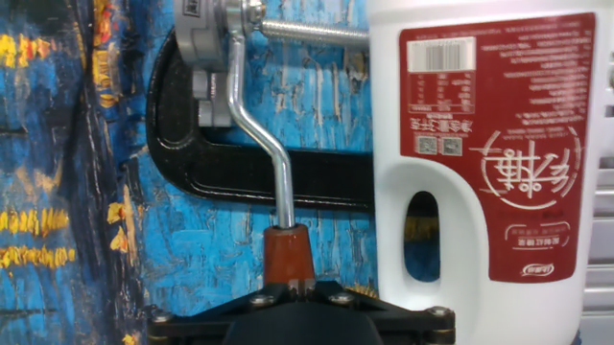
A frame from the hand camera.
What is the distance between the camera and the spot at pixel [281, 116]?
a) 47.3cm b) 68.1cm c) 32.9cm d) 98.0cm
c) 32.9cm
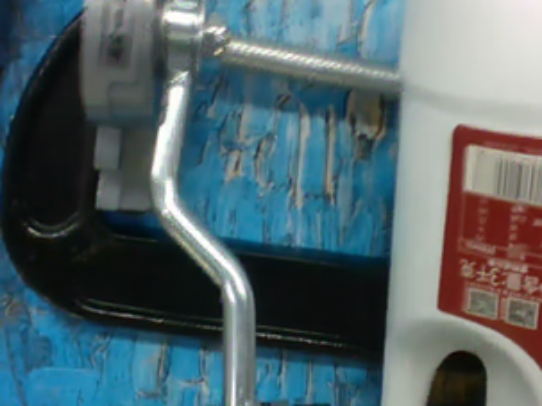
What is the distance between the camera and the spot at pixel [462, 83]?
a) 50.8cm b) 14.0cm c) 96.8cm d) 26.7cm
d) 26.7cm
